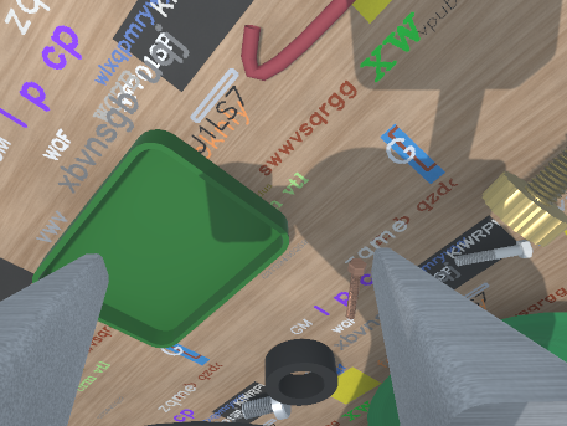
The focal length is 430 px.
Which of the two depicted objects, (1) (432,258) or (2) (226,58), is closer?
(2) (226,58)

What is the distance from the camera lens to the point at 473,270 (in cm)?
26.4

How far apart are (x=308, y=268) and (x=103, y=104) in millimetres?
142

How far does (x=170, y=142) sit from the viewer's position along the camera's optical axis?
197 mm

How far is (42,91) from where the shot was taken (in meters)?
0.19

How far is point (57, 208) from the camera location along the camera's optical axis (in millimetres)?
226

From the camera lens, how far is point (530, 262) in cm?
26.2

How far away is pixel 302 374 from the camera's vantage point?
319 mm

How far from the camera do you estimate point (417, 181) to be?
225 mm

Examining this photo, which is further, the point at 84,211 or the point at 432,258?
the point at 432,258

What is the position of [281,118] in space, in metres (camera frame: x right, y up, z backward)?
(-0.001, 0.044, -0.202)

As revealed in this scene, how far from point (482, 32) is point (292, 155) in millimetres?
98

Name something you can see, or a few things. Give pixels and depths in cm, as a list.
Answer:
- bolt [496,253]: 24.8 cm
- tray [170,239]: 23.7 cm

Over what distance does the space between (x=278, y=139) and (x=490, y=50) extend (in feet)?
0.33

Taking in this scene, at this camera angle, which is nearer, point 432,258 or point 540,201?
point 540,201

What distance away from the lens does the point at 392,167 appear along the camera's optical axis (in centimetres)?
21.9

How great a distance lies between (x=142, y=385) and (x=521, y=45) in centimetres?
31.9

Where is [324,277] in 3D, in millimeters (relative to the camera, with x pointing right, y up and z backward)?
(25, -39, -263)
